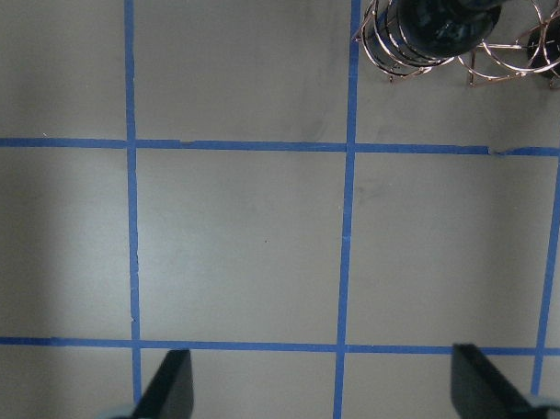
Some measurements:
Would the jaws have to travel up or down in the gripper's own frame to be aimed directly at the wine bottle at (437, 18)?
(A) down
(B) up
B
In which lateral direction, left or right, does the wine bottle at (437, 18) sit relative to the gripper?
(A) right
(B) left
A
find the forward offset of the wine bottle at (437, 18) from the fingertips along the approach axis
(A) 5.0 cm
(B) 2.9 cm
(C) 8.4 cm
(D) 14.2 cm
D
